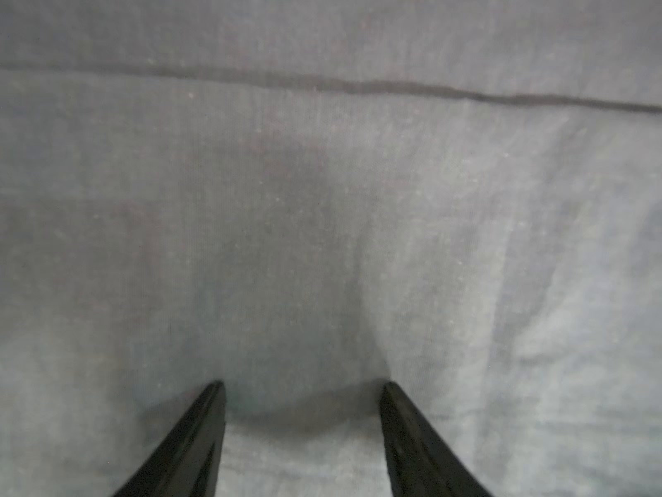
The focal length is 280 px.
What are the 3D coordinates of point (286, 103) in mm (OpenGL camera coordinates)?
(-14, 41, -82)

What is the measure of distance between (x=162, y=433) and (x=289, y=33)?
13.1cm

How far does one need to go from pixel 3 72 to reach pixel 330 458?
0.157 meters

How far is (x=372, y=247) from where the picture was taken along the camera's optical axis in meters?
0.091

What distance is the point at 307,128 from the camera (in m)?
0.083

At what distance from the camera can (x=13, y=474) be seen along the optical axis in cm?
9.1

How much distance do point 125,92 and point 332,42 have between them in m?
0.064

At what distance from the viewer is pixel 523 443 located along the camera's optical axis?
0.102 m

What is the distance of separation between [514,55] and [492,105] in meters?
0.014

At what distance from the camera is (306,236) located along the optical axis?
89 mm

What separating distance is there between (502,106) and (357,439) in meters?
0.112

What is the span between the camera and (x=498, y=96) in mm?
86

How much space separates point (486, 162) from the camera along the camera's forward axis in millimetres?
89

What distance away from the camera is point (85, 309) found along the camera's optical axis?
0.278 ft

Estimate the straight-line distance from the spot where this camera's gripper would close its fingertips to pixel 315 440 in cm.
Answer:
1.8

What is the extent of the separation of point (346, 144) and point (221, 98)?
4.0 cm

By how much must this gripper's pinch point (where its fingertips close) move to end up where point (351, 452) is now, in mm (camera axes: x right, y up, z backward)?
(18, -20, -8)

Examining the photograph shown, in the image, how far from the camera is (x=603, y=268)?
0.317 feet

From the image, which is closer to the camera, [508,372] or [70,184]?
[70,184]

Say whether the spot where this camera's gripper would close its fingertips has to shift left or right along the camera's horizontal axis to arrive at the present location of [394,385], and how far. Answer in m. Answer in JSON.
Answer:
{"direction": "right", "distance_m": 0.031}

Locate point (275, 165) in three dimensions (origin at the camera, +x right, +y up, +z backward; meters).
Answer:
(-0.018, 0.024, -0.084)

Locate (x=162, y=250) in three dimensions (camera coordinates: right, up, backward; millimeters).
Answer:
(-55, -1, -85)

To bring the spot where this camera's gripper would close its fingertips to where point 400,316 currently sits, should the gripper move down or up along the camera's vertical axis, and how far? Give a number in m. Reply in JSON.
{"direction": "up", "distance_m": 0.027}
